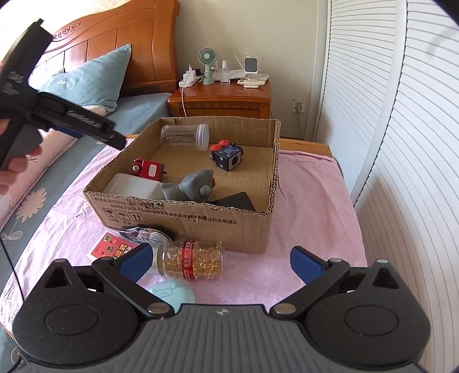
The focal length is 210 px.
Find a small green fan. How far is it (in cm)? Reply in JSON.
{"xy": [208, 54], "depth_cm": 92.1}
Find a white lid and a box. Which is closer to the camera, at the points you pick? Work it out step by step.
White lid: pixel (201, 136), depth ≈ 38.7 cm
Box: pixel (243, 229), depth ≈ 22.4 cm
Comparison: 22.4 < 38.7
Answer: box
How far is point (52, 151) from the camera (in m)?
0.60
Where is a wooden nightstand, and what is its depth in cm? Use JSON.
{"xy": [228, 100], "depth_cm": 87.2}
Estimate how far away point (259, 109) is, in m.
0.89
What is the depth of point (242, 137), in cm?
41.5
